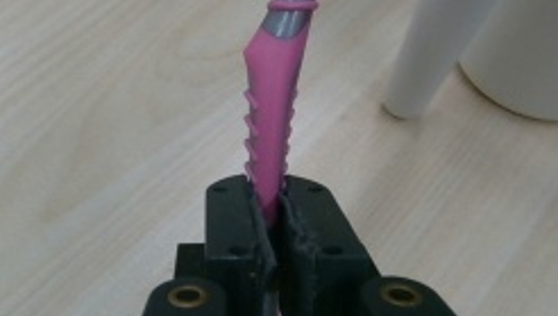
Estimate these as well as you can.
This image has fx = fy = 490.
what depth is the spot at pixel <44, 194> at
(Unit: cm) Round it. About 17 centimetres.
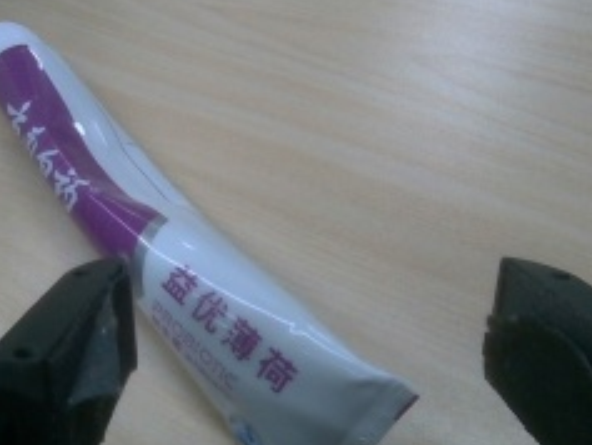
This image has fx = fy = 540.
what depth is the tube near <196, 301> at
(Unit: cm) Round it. About 12 centimetres.
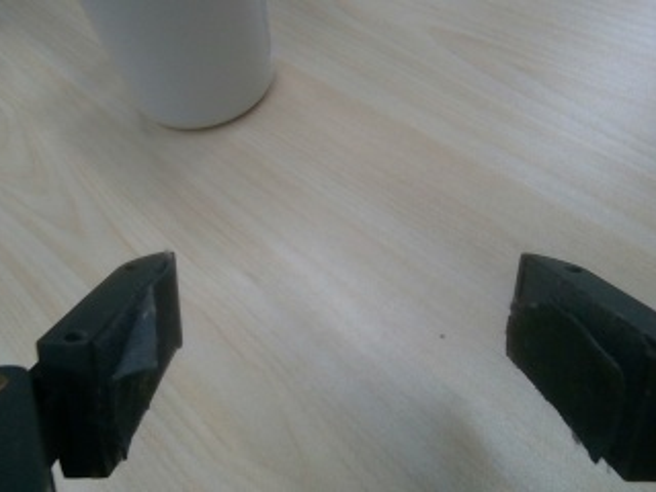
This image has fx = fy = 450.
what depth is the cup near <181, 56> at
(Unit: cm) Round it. About 16 centimetres.
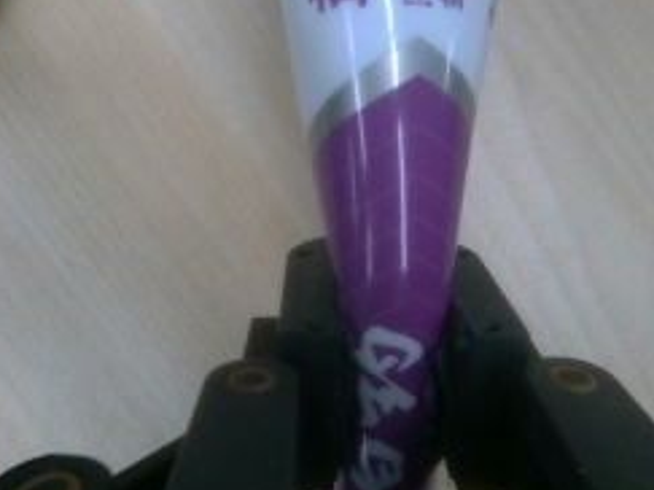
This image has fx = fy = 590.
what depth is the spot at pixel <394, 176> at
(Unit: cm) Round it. About 8 centimetres.
